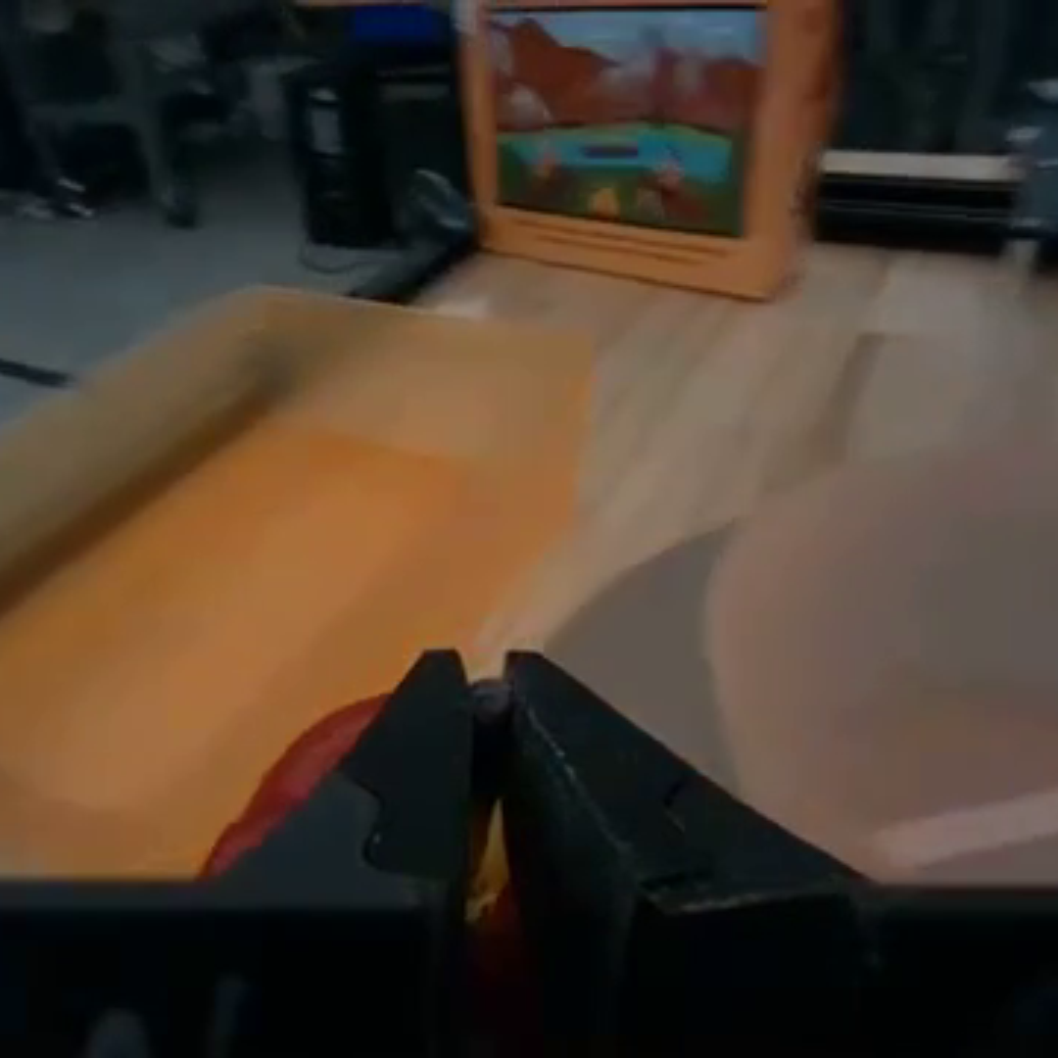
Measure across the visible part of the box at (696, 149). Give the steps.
True span ~ 20.5 cm
Endpoints: (471, 149), (821, 149)
Apparent span = 821 - 471 = 350 px
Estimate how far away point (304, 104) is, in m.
3.033
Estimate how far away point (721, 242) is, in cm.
51.1
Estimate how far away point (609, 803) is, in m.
0.070
